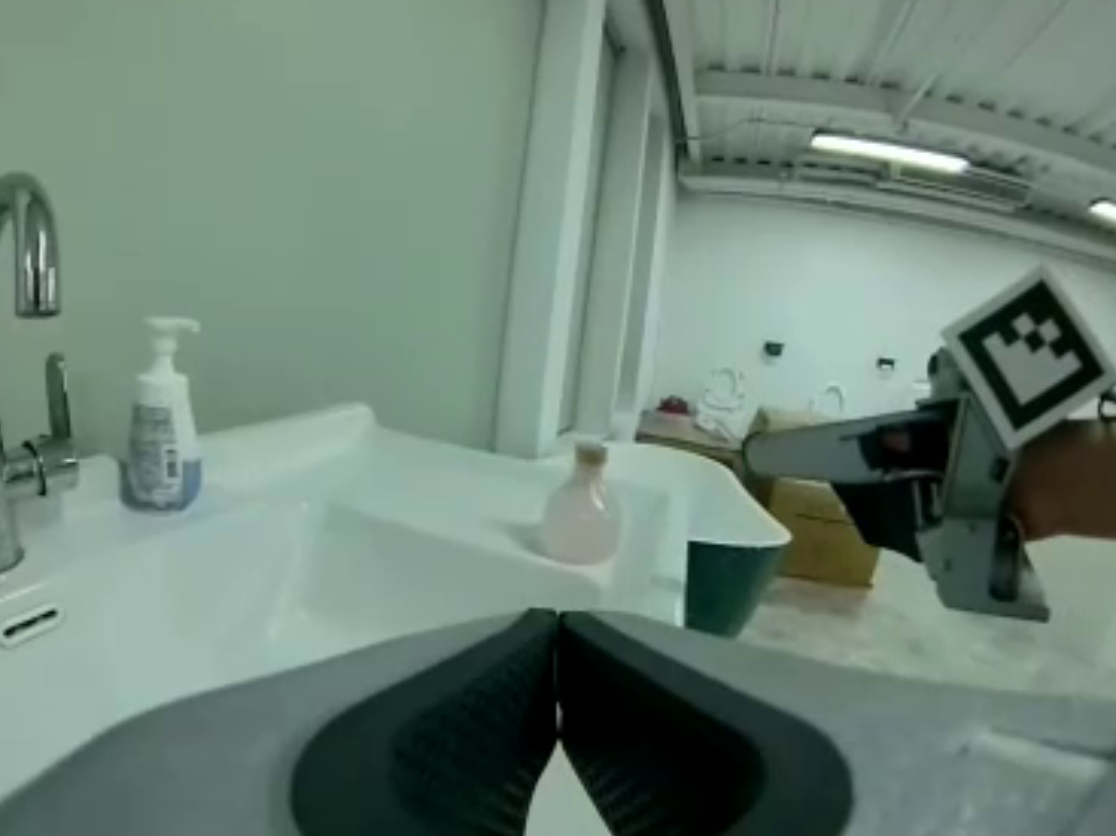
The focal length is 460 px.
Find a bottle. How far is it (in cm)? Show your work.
Location: (582, 506)
Endpoints: (576, 560), (591, 442)
Size in the image = sqrt((591 - 576)**2 + (560 - 442)**2) = 119 px
Physical size ~ 11.1 cm
Distance = focal length * physical size / size in the image = 460 * 11.1 / 119 = 42.9 cm
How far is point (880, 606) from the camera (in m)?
1.647
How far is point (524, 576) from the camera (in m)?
0.406
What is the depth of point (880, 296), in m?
3.610
